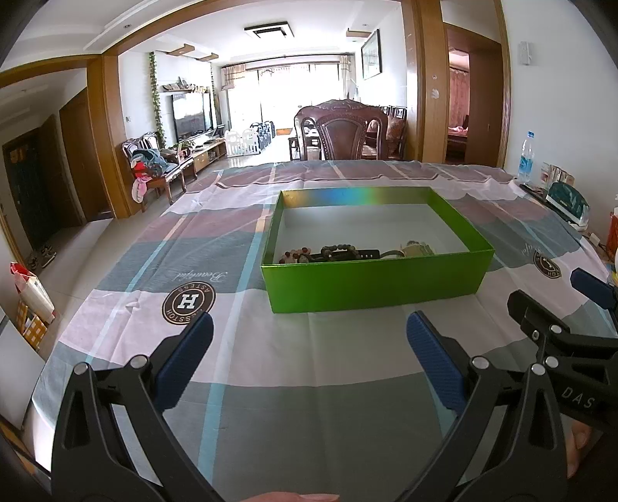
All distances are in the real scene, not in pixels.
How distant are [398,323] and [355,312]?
52mm

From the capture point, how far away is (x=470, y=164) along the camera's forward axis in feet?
8.792

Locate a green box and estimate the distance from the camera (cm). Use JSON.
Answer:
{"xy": [371, 282], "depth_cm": 24.5}

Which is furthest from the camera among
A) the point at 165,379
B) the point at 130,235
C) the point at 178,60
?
the point at 178,60

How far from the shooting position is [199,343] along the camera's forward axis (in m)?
0.092

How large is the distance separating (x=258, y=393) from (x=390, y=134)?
113.01 inches

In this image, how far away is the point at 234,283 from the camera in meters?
0.321

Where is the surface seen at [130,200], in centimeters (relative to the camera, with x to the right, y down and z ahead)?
(-240.0, -66.4, 248.8)

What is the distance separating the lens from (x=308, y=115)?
39.32 inches

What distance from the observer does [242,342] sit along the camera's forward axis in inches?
9.45

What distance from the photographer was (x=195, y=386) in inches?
7.55

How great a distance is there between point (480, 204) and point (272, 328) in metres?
0.567

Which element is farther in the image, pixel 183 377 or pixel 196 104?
pixel 196 104

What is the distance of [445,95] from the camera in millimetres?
1670

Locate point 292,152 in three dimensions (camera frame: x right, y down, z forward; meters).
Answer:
(-0.275, -1.659, 3.777)

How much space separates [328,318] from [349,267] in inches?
2.81

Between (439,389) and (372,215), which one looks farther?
(372,215)

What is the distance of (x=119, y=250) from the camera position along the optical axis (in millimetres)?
1875
